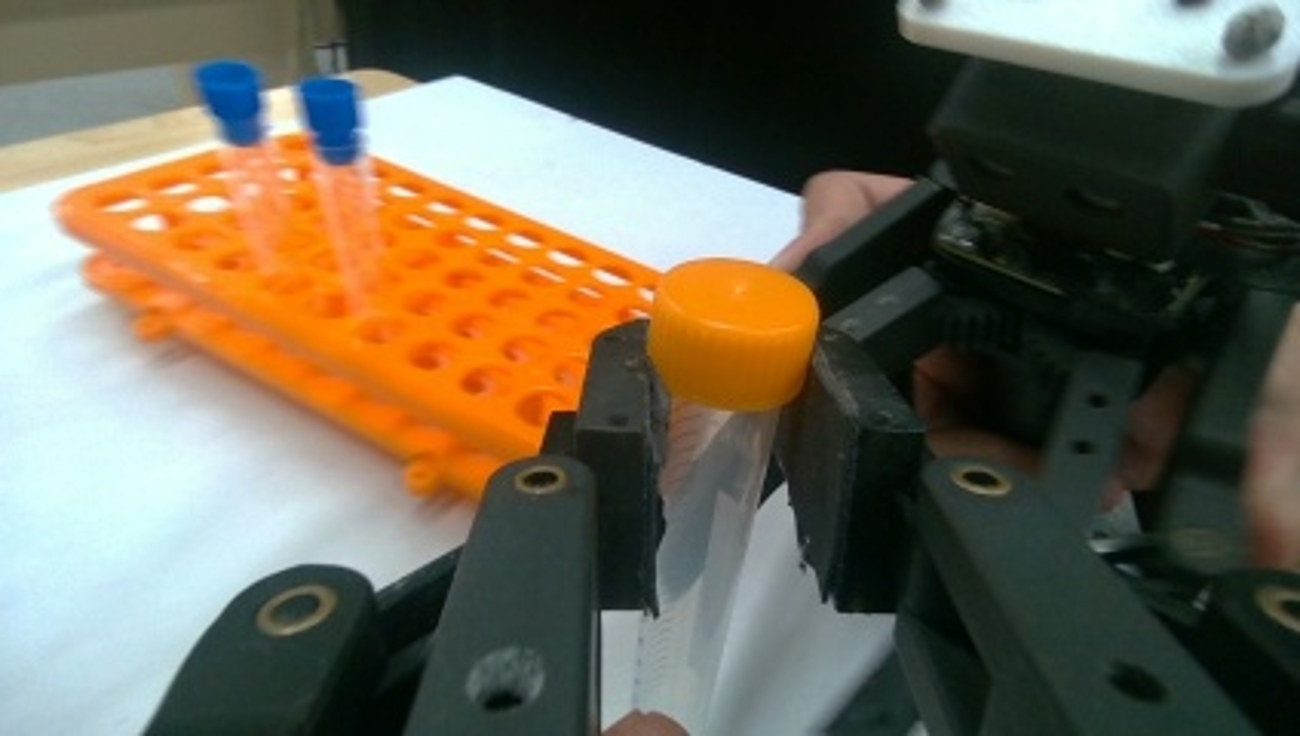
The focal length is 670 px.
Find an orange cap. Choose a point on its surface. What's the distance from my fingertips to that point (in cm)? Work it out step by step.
Where the fingertips would meet: pixel (708, 379), depth ≈ 11.2 cm
Orange cap: pixel (731, 326), depth ≈ 8.7 cm
Forward = object depth − fingertip depth = 8.7 − 11.2 = -2.5 cm
Right of the fingertips ≈ 0.1 cm
Down from the fingertips ≈ -0.7 cm
Distance = √(forward² + right² + down²) = √((-2.5)² + 0.1² + (-0.7)²) = 2.6 cm
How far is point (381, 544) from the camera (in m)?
0.223
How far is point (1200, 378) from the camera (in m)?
0.120
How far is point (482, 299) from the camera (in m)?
0.257
